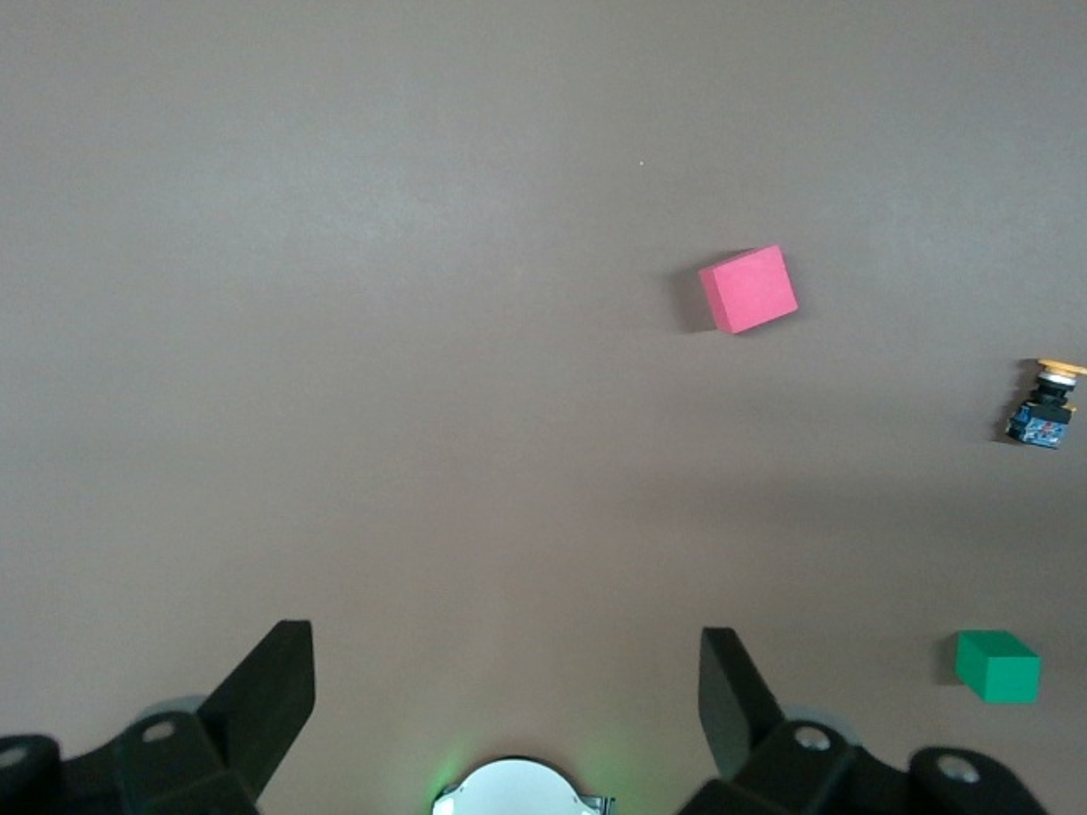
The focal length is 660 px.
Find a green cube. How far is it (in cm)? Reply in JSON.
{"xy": [997, 666], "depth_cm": 63.7}
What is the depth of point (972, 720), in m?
0.697
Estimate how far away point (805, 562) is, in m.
0.671
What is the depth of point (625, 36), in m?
0.581
